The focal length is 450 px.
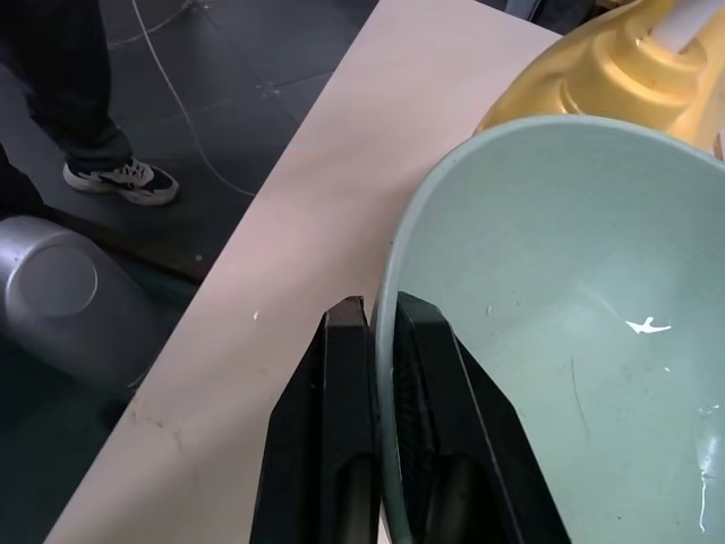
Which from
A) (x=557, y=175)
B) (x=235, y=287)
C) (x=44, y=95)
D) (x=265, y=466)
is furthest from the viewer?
(x=44, y=95)

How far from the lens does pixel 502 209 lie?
12.5 cm

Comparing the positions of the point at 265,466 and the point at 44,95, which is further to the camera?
the point at 44,95

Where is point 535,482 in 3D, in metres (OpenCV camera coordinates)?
(0.024, 0.028, 0.058)

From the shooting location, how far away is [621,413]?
137 millimetres

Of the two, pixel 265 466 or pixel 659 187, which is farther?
pixel 659 187

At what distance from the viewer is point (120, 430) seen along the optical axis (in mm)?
186

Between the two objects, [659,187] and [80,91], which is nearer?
[659,187]

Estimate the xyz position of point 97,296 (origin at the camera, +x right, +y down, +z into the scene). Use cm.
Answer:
(-20.3, 1.9, 34.9)

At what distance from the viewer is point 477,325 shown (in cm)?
13.4

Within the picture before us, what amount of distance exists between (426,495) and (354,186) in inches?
9.55

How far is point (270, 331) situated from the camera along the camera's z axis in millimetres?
222

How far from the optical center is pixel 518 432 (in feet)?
0.207

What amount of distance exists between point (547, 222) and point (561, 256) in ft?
0.045

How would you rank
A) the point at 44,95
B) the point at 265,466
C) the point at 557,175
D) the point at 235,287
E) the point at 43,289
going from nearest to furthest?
the point at 265,466 → the point at 557,175 → the point at 235,287 → the point at 43,289 → the point at 44,95

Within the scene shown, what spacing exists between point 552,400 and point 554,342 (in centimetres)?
1.8

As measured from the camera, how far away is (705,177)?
125 mm

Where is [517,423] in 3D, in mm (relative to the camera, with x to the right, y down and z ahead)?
(23, 22, 64)

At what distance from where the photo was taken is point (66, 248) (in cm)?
33.7

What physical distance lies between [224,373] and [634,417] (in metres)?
0.163

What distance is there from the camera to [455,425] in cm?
6.1

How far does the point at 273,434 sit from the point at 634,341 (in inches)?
5.16

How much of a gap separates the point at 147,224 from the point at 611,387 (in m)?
1.122
